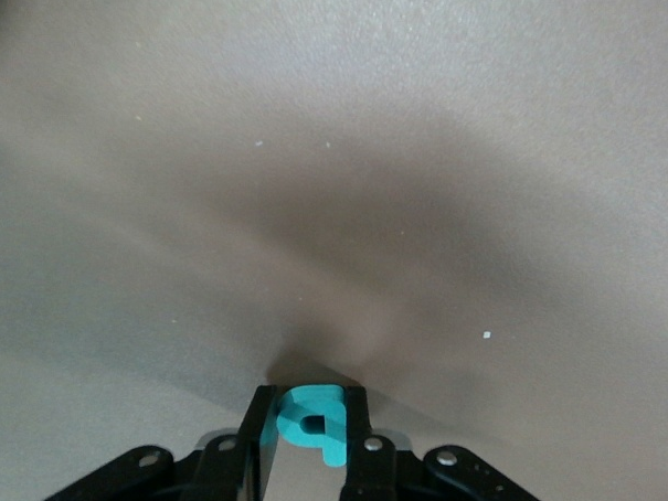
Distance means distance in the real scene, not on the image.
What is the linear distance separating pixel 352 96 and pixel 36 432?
0.587 feet

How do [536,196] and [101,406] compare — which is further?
[101,406]

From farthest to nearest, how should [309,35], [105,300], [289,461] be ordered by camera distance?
[289,461]
[105,300]
[309,35]

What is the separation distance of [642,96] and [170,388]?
181 millimetres

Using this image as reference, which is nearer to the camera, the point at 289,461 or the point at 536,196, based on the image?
the point at 536,196

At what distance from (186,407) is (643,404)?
0.17m

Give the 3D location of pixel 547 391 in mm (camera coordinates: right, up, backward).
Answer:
(77, -51, -152)

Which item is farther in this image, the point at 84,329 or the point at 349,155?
the point at 84,329

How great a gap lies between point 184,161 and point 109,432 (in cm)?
11.6

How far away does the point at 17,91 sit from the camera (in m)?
0.13

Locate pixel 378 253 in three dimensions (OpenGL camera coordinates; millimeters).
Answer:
(14, -1, -137)

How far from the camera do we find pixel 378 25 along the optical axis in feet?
0.38

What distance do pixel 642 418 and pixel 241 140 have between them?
0.560 ft

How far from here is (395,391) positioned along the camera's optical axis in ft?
0.51

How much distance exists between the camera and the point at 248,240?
138 millimetres

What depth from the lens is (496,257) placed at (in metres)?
0.14

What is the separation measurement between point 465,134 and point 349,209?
40mm

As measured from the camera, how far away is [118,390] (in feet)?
0.53

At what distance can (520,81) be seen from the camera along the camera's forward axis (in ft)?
0.39

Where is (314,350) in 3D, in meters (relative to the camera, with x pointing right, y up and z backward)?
(-0.007, -0.035, -0.151)

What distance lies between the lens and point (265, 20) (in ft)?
0.38

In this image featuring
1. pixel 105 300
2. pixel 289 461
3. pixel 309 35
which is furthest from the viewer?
pixel 289 461

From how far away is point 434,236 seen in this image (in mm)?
134
